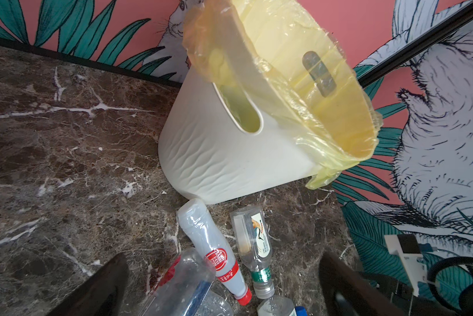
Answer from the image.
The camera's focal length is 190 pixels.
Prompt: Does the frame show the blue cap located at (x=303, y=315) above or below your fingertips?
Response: Below

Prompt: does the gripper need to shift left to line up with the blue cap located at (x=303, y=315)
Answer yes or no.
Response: No

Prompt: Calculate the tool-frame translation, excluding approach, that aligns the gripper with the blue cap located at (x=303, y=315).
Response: Right: 16.9 centimeters; down: 37.8 centimeters

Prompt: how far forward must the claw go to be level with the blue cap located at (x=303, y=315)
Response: About 15.4 centimeters

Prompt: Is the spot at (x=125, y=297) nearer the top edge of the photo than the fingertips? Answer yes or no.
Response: No

